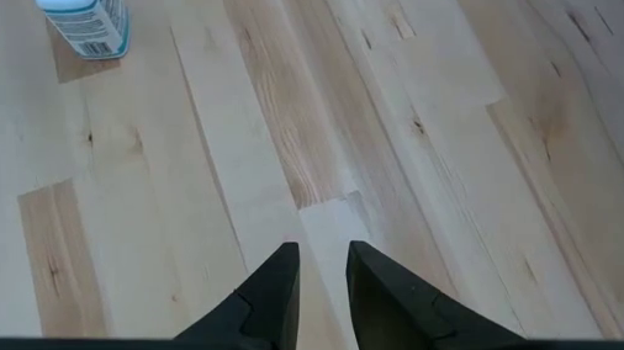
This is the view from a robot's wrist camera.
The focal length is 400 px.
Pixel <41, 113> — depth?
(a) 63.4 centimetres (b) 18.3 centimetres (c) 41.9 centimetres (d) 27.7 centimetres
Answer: d
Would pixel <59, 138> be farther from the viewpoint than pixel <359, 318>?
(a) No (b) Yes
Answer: b
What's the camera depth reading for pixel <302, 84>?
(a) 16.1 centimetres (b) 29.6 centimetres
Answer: b
